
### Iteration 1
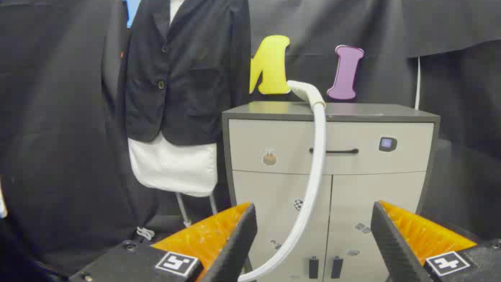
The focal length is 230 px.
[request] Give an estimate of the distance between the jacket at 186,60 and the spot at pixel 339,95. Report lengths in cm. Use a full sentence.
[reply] The spot at pixel 339,95 lies at a distance from the jacket at 186,60 of about 75.2cm.
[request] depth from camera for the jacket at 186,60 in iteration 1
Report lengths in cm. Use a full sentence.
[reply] In camera coordinates, the jacket at 186,60 in iteration 1 has a depth of 65.6cm.
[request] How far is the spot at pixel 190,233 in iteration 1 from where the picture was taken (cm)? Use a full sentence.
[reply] The distance from the camera to the spot at pixel 190,233 in iteration 1 comes out to 11.7cm.

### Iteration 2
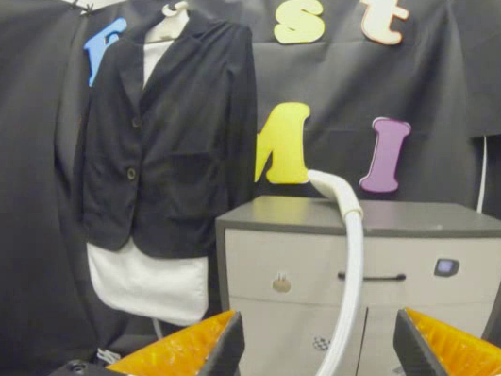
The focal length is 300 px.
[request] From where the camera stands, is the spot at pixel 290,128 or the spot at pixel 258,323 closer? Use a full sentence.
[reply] Weighing the spot at pixel 290,128 against the spot at pixel 258,323 for camera distance, the nearer is the spot at pixel 258,323.
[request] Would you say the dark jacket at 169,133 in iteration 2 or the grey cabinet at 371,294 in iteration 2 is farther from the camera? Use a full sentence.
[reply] Of the dark jacket at 169,133 in iteration 2 and the grey cabinet at 371,294 in iteration 2, the camera is farther from the dark jacket.
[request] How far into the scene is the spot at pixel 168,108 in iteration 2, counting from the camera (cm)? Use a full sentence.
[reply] Along the camera's viewing axis, the spot at pixel 168,108 in iteration 2 is 64.9cm out.

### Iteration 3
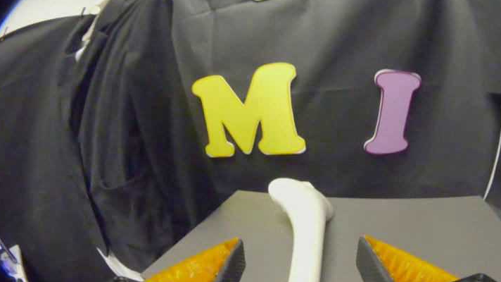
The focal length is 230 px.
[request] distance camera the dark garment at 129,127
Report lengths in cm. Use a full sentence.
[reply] The dark garment at 129,127 sits 33.0cm from the camera.

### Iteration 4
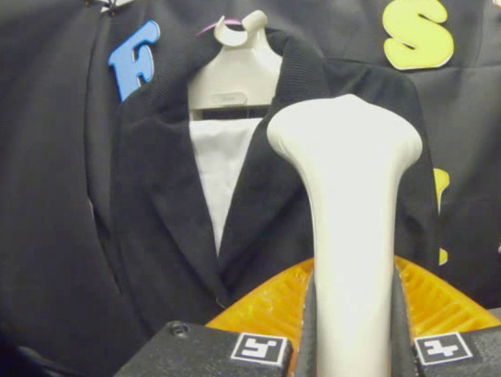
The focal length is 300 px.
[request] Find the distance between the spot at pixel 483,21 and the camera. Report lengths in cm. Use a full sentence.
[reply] The camera is separated from the spot at pixel 483,21 by 49.8cm.

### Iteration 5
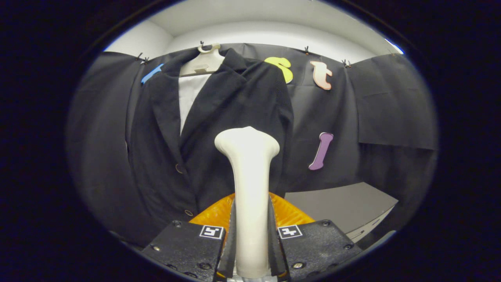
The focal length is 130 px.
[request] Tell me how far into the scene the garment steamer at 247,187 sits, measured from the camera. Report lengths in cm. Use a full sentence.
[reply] The depth of the garment steamer at 247,187 is 11.7cm.
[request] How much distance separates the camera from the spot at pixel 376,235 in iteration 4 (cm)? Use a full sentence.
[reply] The camera sees the spot at pixel 376,235 in iteration 4 at a depth of 11.8cm.
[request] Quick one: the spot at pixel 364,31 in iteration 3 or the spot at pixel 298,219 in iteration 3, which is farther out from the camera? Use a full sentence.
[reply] Of the spot at pixel 298,219 in iteration 3 and the spot at pixel 364,31 in iteration 3, the camera is farther from the spot at pixel 364,31 in iteration 3.
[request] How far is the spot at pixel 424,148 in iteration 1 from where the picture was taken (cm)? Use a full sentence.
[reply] Looking through the camera, the spot at pixel 424,148 in iteration 1 is about 45.1cm away.
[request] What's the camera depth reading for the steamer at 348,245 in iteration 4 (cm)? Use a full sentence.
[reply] The distance from the camera to the steamer at 348,245 in iteration 4 comes out to 11.8cm.
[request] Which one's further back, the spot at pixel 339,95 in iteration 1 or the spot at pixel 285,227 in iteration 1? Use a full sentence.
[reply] Seen from the camera, of the spot at pixel 339,95 in iteration 1 and the spot at pixel 285,227 in iteration 1 the further one is the spot at pixel 339,95 in iteration 1.
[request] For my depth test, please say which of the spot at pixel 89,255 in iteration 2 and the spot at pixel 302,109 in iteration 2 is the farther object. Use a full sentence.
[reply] Checking the spot at pixel 89,255 in iteration 2 against the spot at pixel 302,109 in iteration 2, the farther from the camera turns out to be the spot at pixel 302,109 in iteration 2.
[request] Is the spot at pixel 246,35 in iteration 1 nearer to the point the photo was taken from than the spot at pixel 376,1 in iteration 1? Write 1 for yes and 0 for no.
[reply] 1
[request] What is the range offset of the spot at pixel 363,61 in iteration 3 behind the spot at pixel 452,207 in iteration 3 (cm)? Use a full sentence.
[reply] The range offset of the spot at pixel 363,61 in iteration 3 beyond the spot at pixel 452,207 in iteration 3 is 35.3cm.
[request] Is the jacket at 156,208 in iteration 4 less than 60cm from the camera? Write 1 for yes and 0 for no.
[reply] 1
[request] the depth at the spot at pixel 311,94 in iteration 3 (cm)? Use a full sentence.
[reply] The distance from the camera to the spot at pixel 311,94 in iteration 3 is 66.1cm.
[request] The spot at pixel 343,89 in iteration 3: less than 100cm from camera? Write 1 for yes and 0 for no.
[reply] 1
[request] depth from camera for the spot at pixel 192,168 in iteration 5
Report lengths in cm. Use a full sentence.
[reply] The camera sees the spot at pixel 192,168 in iteration 5 at a depth of 21.5cm.
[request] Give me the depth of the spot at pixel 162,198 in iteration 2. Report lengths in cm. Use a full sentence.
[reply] Along the camera's viewing axis, the spot at pixel 162,198 in iteration 2 is 64.1cm out.
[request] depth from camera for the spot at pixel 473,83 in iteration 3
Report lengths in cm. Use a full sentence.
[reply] The estimated depth of the spot at pixel 473,83 in iteration 3 from the camera is 41.1cm.
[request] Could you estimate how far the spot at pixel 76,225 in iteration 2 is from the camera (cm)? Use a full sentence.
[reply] The depth at the spot at pixel 76,225 in iteration 2 is 69.7cm.
